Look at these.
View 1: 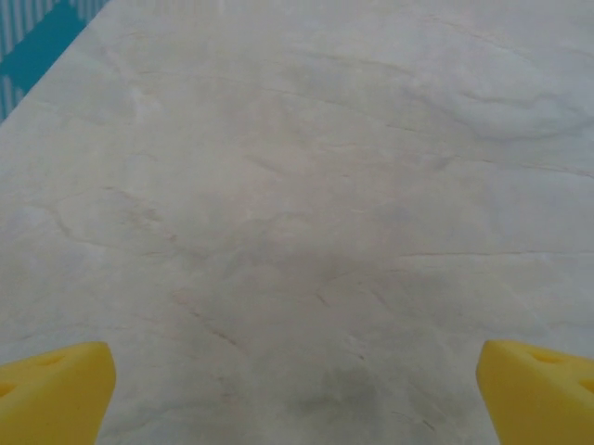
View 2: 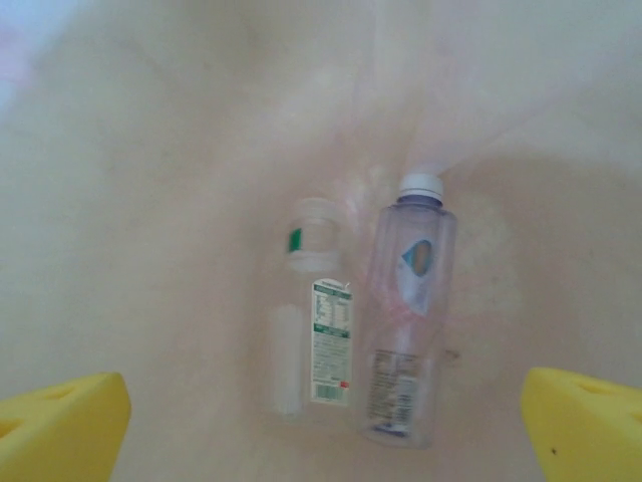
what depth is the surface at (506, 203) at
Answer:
12.2 inches.
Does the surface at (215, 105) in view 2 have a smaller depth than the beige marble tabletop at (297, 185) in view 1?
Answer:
No.
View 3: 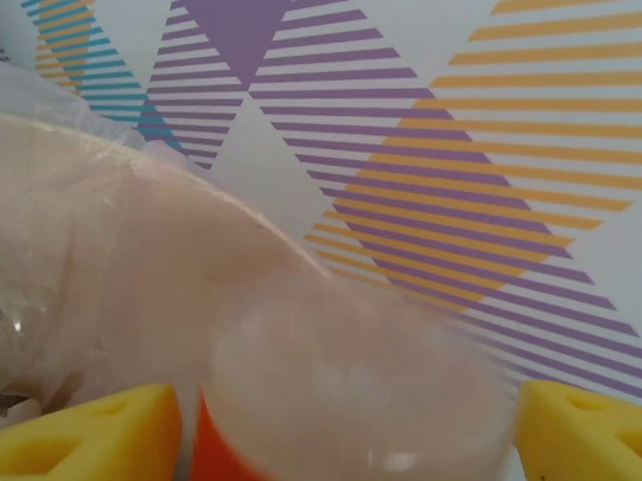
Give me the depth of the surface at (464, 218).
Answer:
8.3 inches.
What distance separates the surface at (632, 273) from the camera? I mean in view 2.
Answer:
11.5 inches.
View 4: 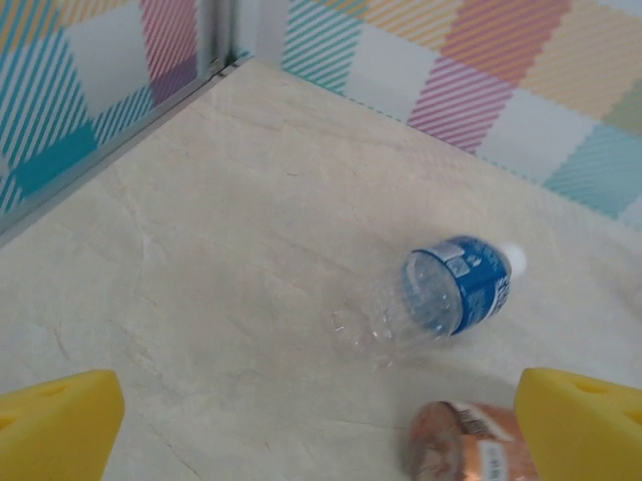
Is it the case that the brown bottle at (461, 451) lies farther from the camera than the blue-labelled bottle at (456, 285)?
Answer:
No.
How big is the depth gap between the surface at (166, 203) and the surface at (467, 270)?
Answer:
2.5 inches.
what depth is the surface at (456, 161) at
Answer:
17.0 inches.
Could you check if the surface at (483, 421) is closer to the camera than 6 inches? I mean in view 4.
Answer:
No.
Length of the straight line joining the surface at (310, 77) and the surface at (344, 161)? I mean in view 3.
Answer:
1.9 inches.
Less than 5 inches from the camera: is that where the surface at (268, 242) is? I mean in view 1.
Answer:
No.
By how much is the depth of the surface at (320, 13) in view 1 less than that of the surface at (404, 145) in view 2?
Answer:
3.7 inches.
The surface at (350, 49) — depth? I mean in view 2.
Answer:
13.4 inches.
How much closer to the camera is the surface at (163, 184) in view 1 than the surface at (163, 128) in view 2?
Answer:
7.0 inches.
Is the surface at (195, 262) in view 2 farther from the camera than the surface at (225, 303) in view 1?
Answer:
Yes.
